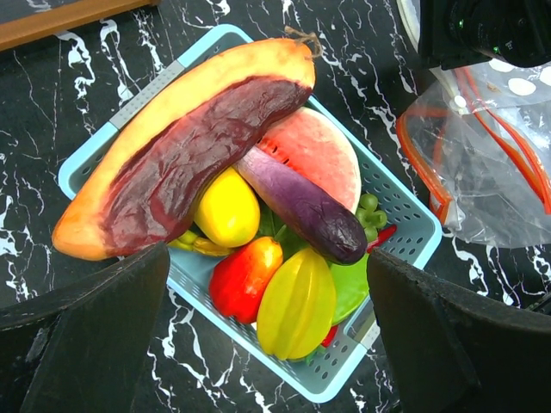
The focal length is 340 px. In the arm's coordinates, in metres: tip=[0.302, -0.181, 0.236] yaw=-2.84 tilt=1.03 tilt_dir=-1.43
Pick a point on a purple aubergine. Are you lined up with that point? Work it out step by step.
Purple aubergine: at (303, 206)
Where the gripper would land if lowered straight down: (222, 252)
Offset right in the image ≈ 0.055 m
Offset up in the image ≈ 0.036 m
Image right, in the arm's axes = (cos(yaw), sin(yaw)) = (cos(-2.84), sin(-2.84)) = (-0.955, -0.297)
Image up, in the arm's axes = (-sin(yaw), cos(yaw)) = (0.297, -0.955)
Move = offset right * image right + offset up * image up = 0.055 * (-0.955, -0.297) + 0.036 * (0.297, -0.955) = (-0.042, -0.051) m
Goal = tip + move = (0.302, -0.181) + (-0.042, -0.051) = (0.260, -0.232) m
Length of the move = sqrt((-0.042)^2 + (-0.051)^2) = 0.066 m
Lined up (within 0.02 m)? 0.066 >= 0.02, so no
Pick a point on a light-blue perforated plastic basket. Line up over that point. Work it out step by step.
Light-blue perforated plastic basket: at (318, 380)
Where the gripper would land if lowered straight down: (222, 252)
Offset right in the image ≈ 0.087 m
Offset up in the image ≈ -0.113 m
Image right, in the arm's axes = (cos(yaw), sin(yaw)) = (cos(-2.84), sin(-2.84)) = (-0.955, -0.297)
Image up, in the arm's axes = (-sin(yaw), cos(yaw)) = (0.297, -0.955)
Move = offset right * image right + offset up * image up = 0.087 * (-0.955, -0.297) + (-0.113) * (0.297, -0.955) = (-0.117, 0.082) m
Goal = tip + move = (0.302, -0.181) + (-0.117, 0.082) = (0.185, -0.099) m
Length of the move = sqrt((-0.117)^2 + 0.082^2) = 0.143 m
Lined up already (within 0.02 m)? 0.143 >= 0.02, so no
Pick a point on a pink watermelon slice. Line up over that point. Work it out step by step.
Pink watermelon slice: at (305, 141)
Where the gripper would land if lowered straight down: (222, 252)
Offset right in the image ≈ 0.069 m
Offset up in the image ≈ 0.100 m
Image right, in the arm's axes = (cos(yaw), sin(yaw)) = (cos(-2.84), sin(-2.84)) = (-0.955, -0.297)
Image up, in the arm's axes = (-sin(yaw), cos(yaw)) = (0.297, -0.955)
Move = offset right * image right + offset up * image up = 0.069 * (-0.955, -0.297) + 0.100 * (0.297, -0.955) = (-0.036, -0.116) m
Goal = tip + move = (0.302, -0.181) + (-0.036, -0.116) = (0.266, -0.297) m
Length of the move = sqrt((-0.036)^2 + (-0.116)^2) = 0.121 m
Lined up already (within 0.02 m)? 0.121 >= 0.02, so no
